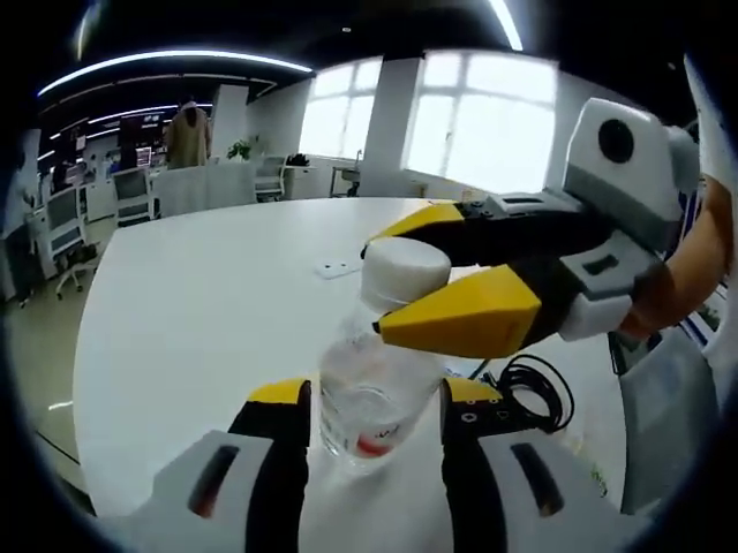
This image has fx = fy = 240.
<question>Next: the spot at column 429, row 144 or the spot at column 436, row 296, which is closer to the camera?</question>
<answer>spot at column 436, row 296</answer>
<question>Let me know the depth of the spot at column 557, row 144. Use cm. Digits only.</question>
<answer>163</answer>
<question>How far into the scene is the spot at column 288, row 287, counting from the camera (cm)? Digits only.</question>
<answer>37</answer>
<question>Determine the distance from the spot at column 557, row 144 to the spot at column 436, row 296. Use cm. Digits only.</question>
<answer>269</answer>
<question>Now find how far the spot at column 339, row 131 is from the spot at column 429, row 144. Use cm. Digits only.</question>
<answer>163</answer>
<question>Estimate how far from the lens the spot at column 482, row 319 is. Use cm. Digits only.</question>
<answer>7</answer>
<question>So how far away from us is the spot at column 238, row 96 in this picture (cm)? Digits only.</question>
<answer>376</answer>
